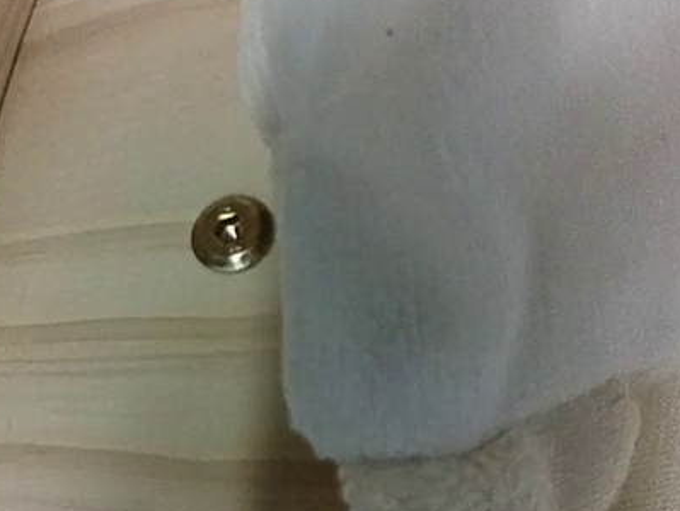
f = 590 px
deeper object, the point at (207, 416) vs the point at (161, 94)	The point at (161, 94)
the point at (212, 499) z-depth	0.07 m
camera range to the point at (89, 51)	0.11 m
